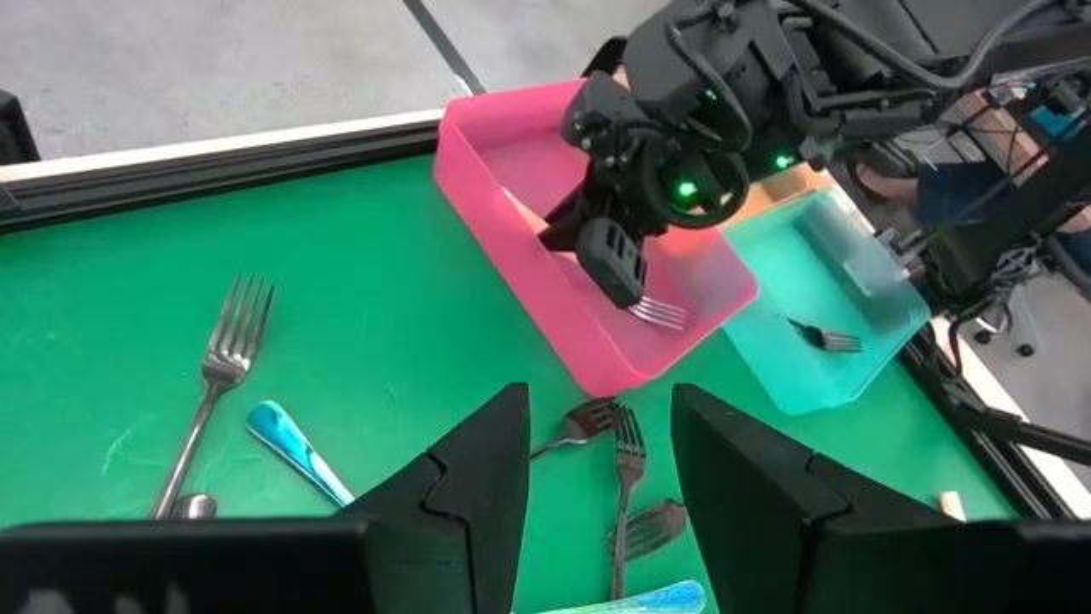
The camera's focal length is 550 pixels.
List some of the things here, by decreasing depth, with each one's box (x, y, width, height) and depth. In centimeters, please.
1. teal plastic bin: [723, 189, 206, 225]; 68.3 cm
2. silver fork: [788, 319, 75, 34]; 59.0 cm
3. pink plastic bin: [435, 80, 322, 316]; 49.8 cm
4. silver fork: [610, 406, 36, 194]; 40.9 cm
5. silver fork: [530, 397, 85, 63]; 40.6 cm
6. silver fork: [150, 276, 124, 242]; 32.3 cm
7. blue handled utensil: [245, 401, 110, 106]; 30.9 cm

